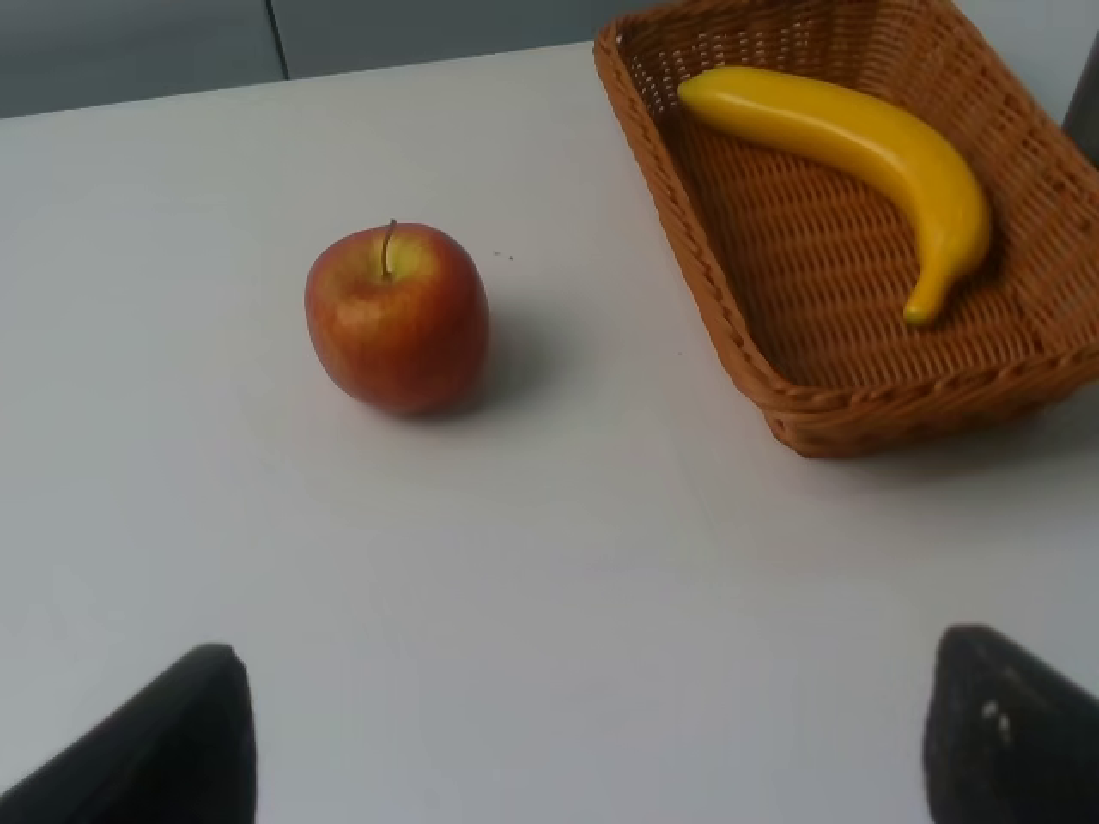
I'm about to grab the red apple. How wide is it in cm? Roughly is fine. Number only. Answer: 7
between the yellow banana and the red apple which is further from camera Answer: yellow banana
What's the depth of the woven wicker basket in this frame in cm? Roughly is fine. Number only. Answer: 38
